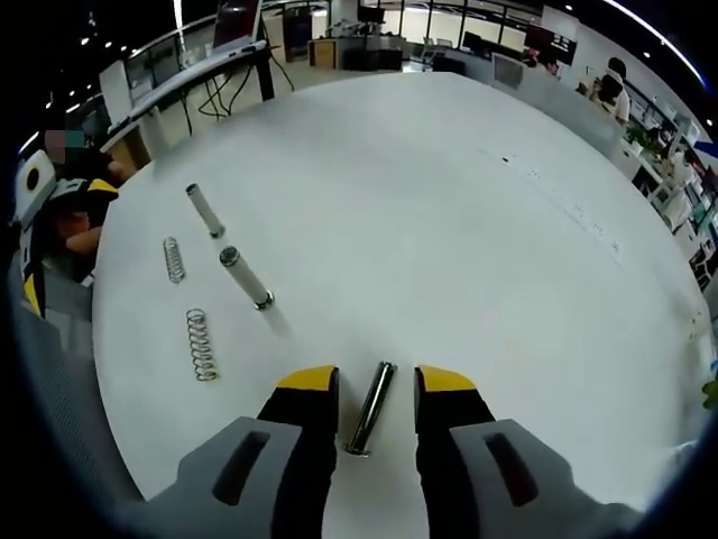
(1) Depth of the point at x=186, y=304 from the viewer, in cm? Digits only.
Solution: 15.3
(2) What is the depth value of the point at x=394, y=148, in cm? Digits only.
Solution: 27.8
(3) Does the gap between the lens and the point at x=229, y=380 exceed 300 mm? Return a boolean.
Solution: false
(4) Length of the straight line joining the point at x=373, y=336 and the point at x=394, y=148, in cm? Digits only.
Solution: 23.6
